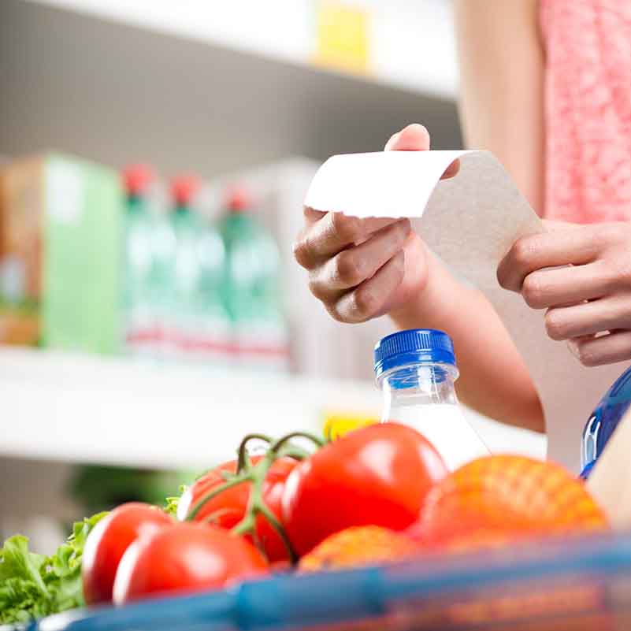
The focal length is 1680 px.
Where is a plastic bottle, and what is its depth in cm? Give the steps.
Pixel: (146, 269)
Endpoints: (142, 165), (148, 359)
Size in pixels = sqrt((148 - 142)**2 + (359 - 165)**2) = 194 px
Real size ~ 31.1 cm
Depth = focal length * real size / size in pixels = 1680 * 31.1 / 194 = 269.3 cm
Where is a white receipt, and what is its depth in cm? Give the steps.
Pixel: (473, 256)
Endpoints: (384, 154), (592, 409)
Size in pixels = sqrt((592 - 384)**2 + (409 - 154)**2) = 329 px
Real size ~ 23.2 cm
Depth = focal length * real size / size in pixels = 1680 * 23.2 / 329 = 118.5 cm
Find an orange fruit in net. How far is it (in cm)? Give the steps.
Pixel: (506, 504)
Endpoints: (421, 510), (590, 497)
Size in pixels = sqrt((590 - 421)**2 + (510 - 497)**2) = 169 px
Real size ~ 7.9 cm
Depth = focal length * real size / size in pixels = 1680 * 7.9 / 169 = 78.5 cm
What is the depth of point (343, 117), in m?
3.32
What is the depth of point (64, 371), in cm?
247.5
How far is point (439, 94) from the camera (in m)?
3.35
